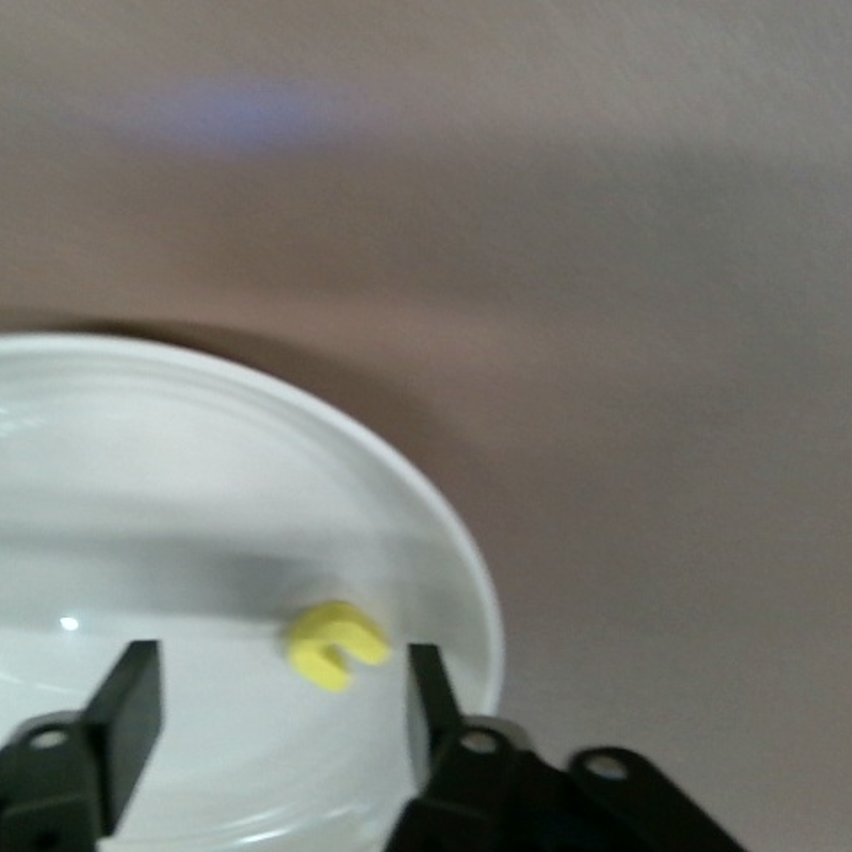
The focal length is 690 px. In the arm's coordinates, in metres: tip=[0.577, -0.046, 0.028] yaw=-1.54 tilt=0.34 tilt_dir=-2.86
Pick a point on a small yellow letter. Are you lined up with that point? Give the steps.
Small yellow letter: pixel (338, 645)
Going straight down, the gripper lands at: (283, 602)
Error right in the picture ≈ 0.015 m
Error up in the picture ≈ -0.015 m
Picture right, in the arm's axes = (cos(yaw), sin(yaw)) = (cos(-1.54), sin(-1.54)) = (0.031, -1.000)
Picture up, in the arm's axes = (-sin(yaw), cos(yaw)) = (1.000, 0.031)
Move = error right · picture right + error up · picture up = 0.015 · (0.031, -1.000) + (-0.015) · (1.000, 0.031) = (-0.015, -0.015) m
New position = tip + move = (0.577, -0.046) + (-0.015, -0.015) = (0.562, -0.061) m
Length of the move = √((-0.015)² + (-0.015)²) = 0.021 m
Lined up (within 0.02 m)? 0.021 ≥ 0.02, so no
